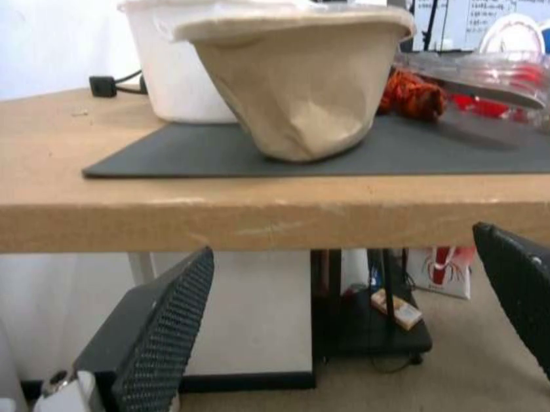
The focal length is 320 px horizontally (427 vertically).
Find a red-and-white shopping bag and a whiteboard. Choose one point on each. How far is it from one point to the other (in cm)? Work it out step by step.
Red-and-white shopping bag: at (438, 269), depth ≈ 139.1 cm
Whiteboard: at (479, 0), depth ≈ 233.4 cm
Difference across the image ≈ 152.4 cm
Depth difference = 233.4 - 139.1 = 94.3 cm
Total distance = sqrt(difference across the image^2 + depth difference^2) = sqrt(152.4^2 + 94.3^2) = 179.2 cm
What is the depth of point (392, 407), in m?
0.977
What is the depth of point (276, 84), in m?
0.171
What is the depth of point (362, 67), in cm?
19.1
